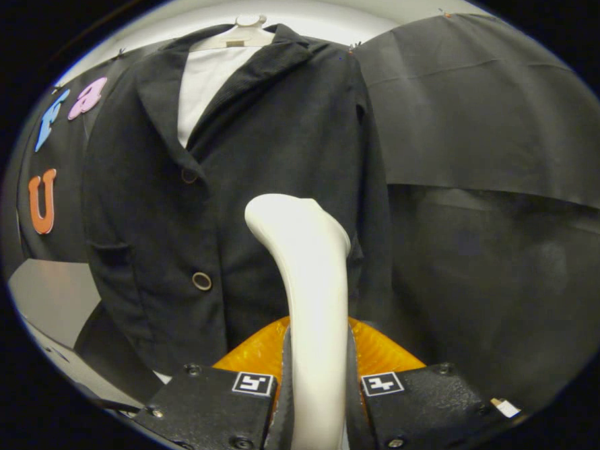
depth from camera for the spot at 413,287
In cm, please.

46.5

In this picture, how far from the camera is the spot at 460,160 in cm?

32.3

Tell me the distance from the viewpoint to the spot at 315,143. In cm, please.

21.8

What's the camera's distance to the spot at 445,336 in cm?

36.1

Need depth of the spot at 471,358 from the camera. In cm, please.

27.6

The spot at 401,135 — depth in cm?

46.1

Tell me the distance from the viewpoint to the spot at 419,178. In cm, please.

43.0

